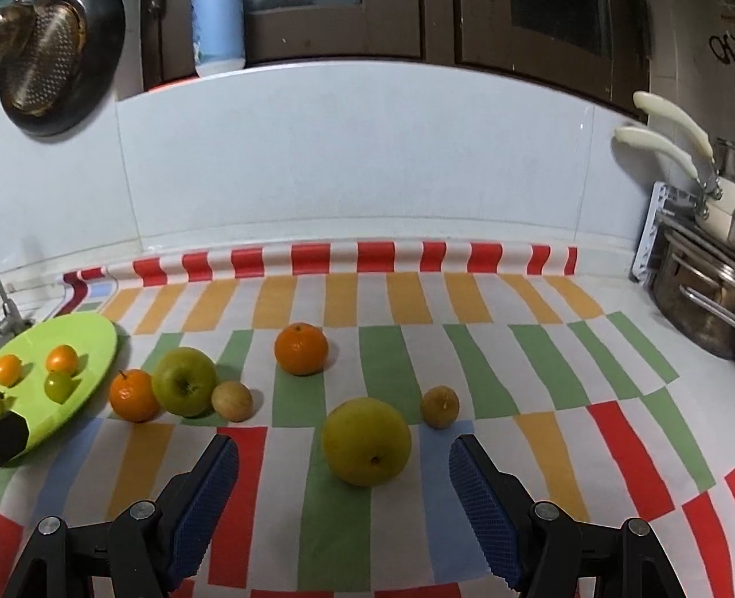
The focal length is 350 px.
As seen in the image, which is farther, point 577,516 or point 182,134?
point 182,134

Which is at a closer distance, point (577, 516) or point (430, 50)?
point (577, 516)

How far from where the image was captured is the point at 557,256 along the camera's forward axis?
422 millimetres

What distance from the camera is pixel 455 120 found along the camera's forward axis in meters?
0.35

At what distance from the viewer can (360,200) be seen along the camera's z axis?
39.8 centimetres

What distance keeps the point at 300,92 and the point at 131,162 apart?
218 mm

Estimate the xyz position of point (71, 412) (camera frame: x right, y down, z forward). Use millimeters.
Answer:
(-222, 78, 186)

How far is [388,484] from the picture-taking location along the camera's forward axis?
183mm

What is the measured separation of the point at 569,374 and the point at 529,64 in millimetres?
405

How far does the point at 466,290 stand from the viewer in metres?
0.39

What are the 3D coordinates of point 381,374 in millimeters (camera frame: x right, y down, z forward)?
(11, 58, 267)

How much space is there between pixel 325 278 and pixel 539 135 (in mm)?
318

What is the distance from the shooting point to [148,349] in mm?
285

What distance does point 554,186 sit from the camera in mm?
399

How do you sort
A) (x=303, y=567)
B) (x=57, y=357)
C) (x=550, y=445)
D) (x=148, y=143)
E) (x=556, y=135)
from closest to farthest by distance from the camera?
(x=303, y=567) < (x=550, y=445) < (x=57, y=357) < (x=148, y=143) < (x=556, y=135)

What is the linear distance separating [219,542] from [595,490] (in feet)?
0.76

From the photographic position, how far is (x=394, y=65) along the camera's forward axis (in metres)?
0.32

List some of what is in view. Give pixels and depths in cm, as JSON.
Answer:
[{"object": "table", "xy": [454, 349], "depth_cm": 29.4}, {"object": "white tiled wall", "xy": [351, 177], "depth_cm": 38.3}]
